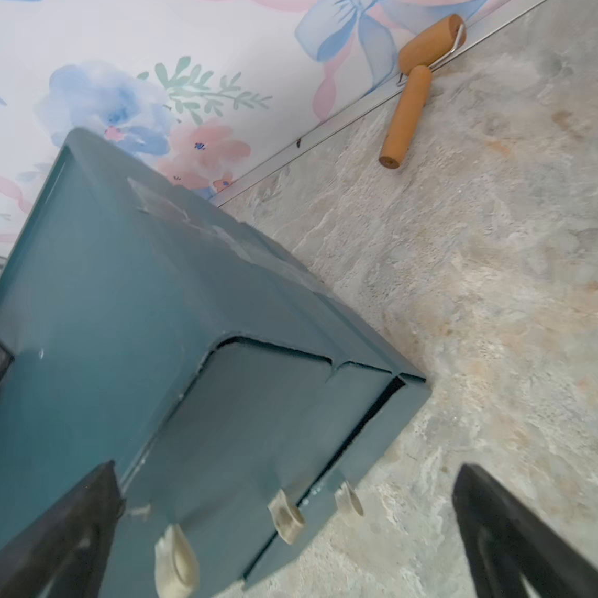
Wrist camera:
Question: How long is a straight line from the fingertips to the wooden roller located at x=412, y=89? Reply in plain English.
Answer: I'd put it at 34.6 centimetres.

